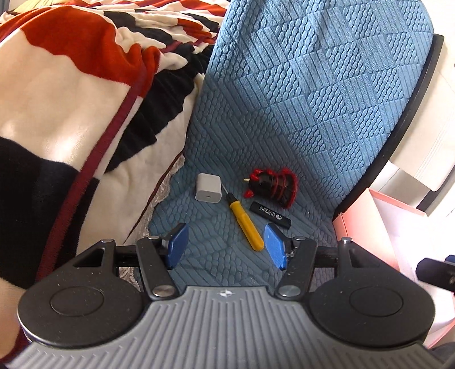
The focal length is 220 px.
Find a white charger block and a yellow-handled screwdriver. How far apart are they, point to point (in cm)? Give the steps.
White charger block: at (209, 183), depth: about 38.1 cm
Yellow-handled screwdriver: at (244, 220), depth: about 36.6 cm
Offset across the image: about 8.8 cm
Depth offset = 38.1 - 36.6 = 1.5 cm
Total distance = sqrt(offset across the image^2 + depth offset^2) = sqrt(8.8^2 + 1.5^2) = 8.9 cm
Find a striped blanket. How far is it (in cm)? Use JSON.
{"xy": [100, 83], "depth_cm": 17.6}
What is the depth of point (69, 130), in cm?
14.4
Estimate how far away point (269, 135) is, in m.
0.390
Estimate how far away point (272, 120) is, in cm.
36.9
